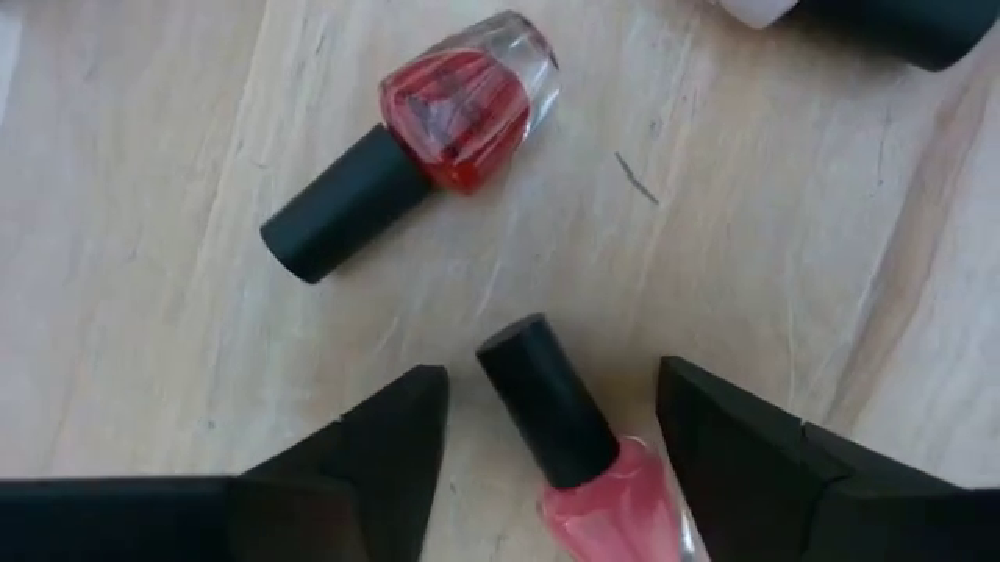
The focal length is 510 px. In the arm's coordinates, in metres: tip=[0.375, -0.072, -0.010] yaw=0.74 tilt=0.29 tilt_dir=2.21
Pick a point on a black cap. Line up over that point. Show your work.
Black cap: pixel (546, 397)
Going straight down, the gripper lands at: (550, 374)
Gap right in the image ≈ -0.001 m
Gap up in the image ≈ -0.001 m
Image right, in the arm's axes = (cos(yaw), sin(yaw)) = (cos(0.74), sin(0.74)) = (0.738, 0.674)
Image up, in the arm's axes = (-sin(yaw), cos(yaw)) = (-0.674, 0.738)
Move = gap right * image right + gap up * image up = -0.001 * (0.738, 0.674) + (-0.001) * (-0.674, 0.738) = (0.000, -0.001) m
Goal = tip + move = (0.375, -0.072) + (0.000, -0.001) = (0.375, -0.073) m
Length of the move = sqrt(0.000^2 + (-0.001)^2) = 0.001 m
Lined up before moving (within 0.02 m)? 0.001 < 0.02, so yes
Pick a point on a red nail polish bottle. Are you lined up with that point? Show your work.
Red nail polish bottle: pixel (446, 125)
Going straight down, the gripper lands at: (550, 374)
Gap right in the image ≈ -0.021 m
Gap up in the image ≈ 0.049 m
Image right, in the arm's axes = (cos(yaw), sin(yaw)) = (cos(0.74), sin(0.74)) = (0.738, 0.674)
Image up, in the arm's axes = (-sin(yaw), cos(yaw)) = (-0.674, 0.738)
Move = gap right * image right + gap up * image up = -0.021 * (0.738, 0.674) + 0.049 * (-0.674, 0.738) = (-0.049, 0.022) m
Goal = tip + move = (0.375, -0.072) + (-0.049, 0.022) = (0.326, -0.050) m
Length of the move = sqrt((-0.049)^2 + 0.022^2) = 0.054 m
Lined up (within 0.02 m)? 0.054 >= 0.02, so no
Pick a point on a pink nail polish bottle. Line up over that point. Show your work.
Pink nail polish bottle: pixel (610, 508)
Going straight down, the gripper lands at: (550, 374)
Gap right in the image ≈ 0.011 m
Gap up in the image ≈ -0.024 m
Image right, in the arm's axes = (cos(yaw), sin(yaw)) = (cos(0.74), sin(0.74)) = (0.738, 0.674)
Image up, in the arm's axes = (-sin(yaw), cos(yaw)) = (-0.674, 0.738)
Move = gap right * image right + gap up * image up = 0.011 * (0.738, 0.674) + (-0.024) * (-0.674, 0.738) = (0.024, -0.010) m
Goal = tip + move = (0.375, -0.072) + (0.024, -0.010) = (0.399, -0.082) m
Length of the move = sqrt(0.024^2 + (-0.010)^2) = 0.026 m
Lined up before moving (within 0.02 m)? 0.026 >= 0.02, so no
